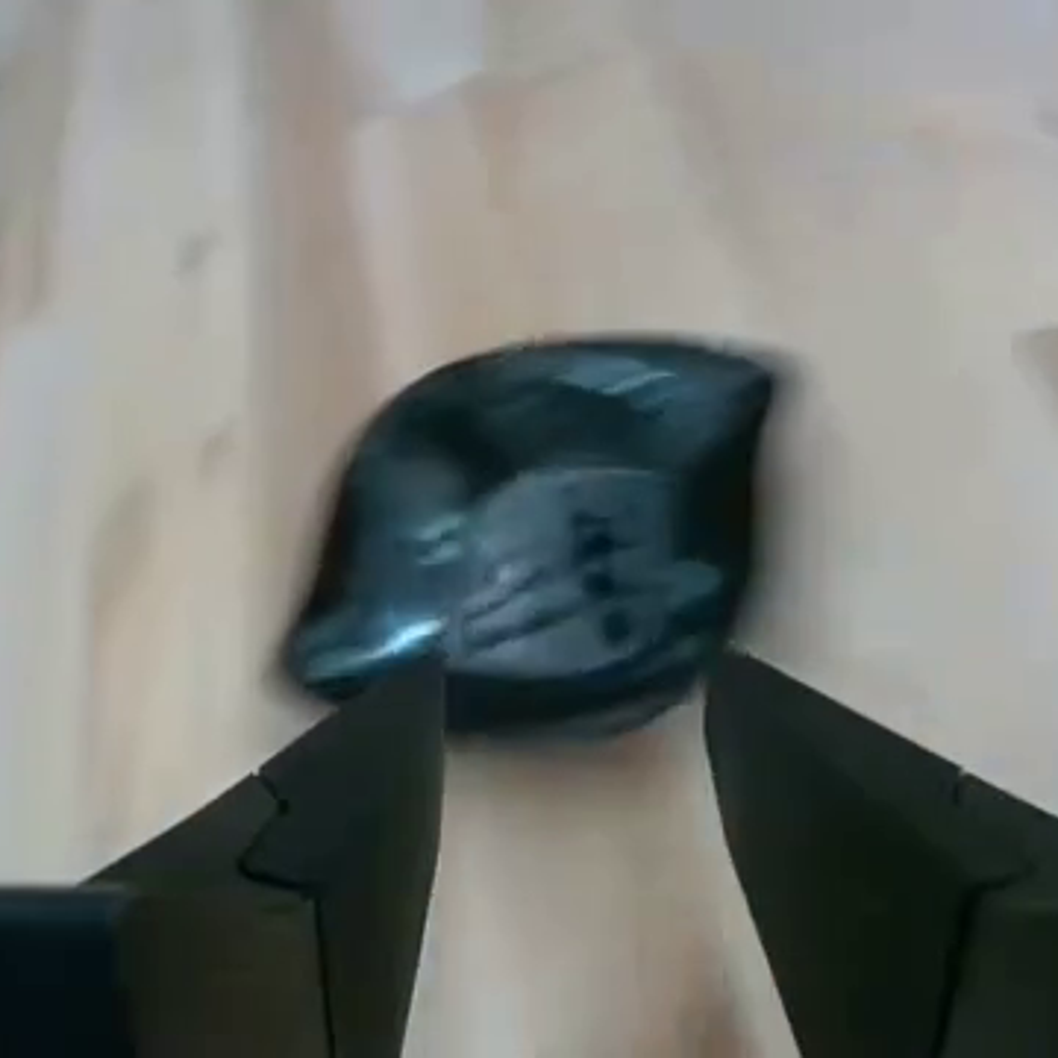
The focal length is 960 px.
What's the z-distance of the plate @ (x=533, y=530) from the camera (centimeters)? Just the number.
17.9
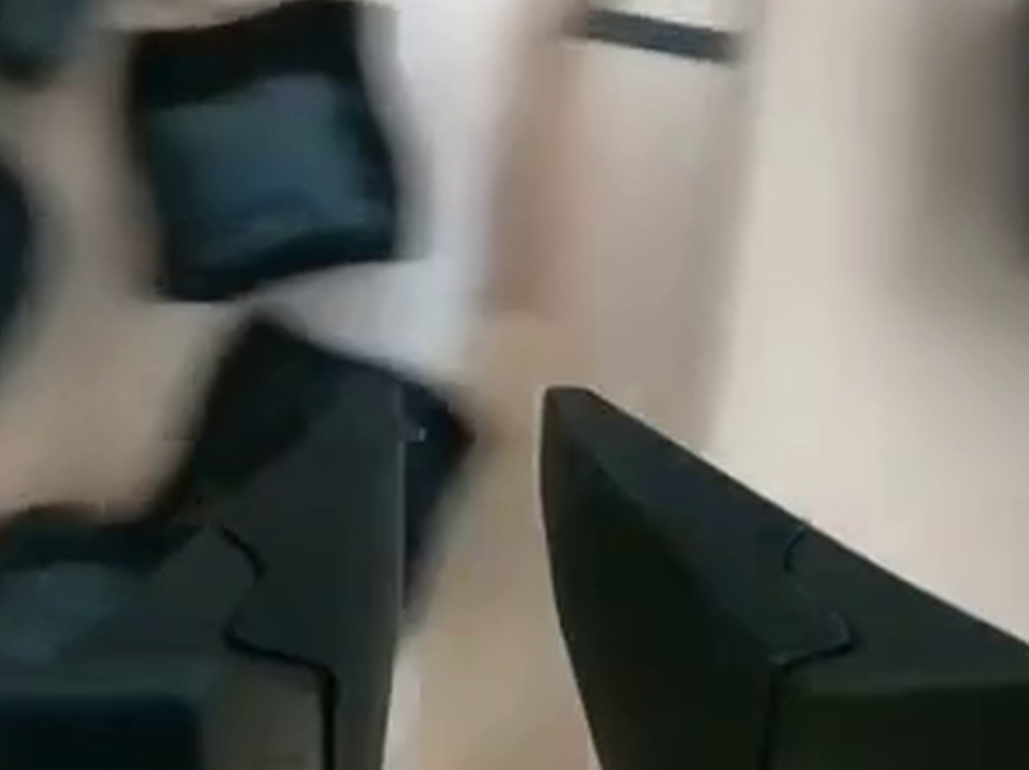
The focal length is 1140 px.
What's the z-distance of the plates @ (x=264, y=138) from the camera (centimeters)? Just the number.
34.7
